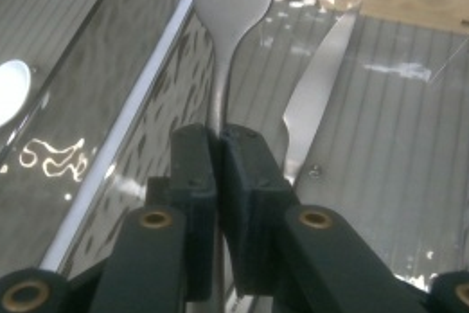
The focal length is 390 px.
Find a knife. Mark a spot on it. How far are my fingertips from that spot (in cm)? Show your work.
Where the fingertips would meet: at (210, 152), depth ≈ 11.2 cm
Knife: at (308, 103), depth ≈ 23.4 cm
Ahead = object depth - fingertip depth = 23.4 - 11.2 = 12.2 cm
Right of the fingertips ≈ 6.9 cm
Down from the fingertips ≈ -2.2 cm
Straight-line distance = √(ahead² + right² + down²) = √(12.2² + 6.9² + (-2.2)²) = 14.2 cm
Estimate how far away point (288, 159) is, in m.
0.221
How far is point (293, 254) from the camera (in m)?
0.062
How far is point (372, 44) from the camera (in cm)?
24.9
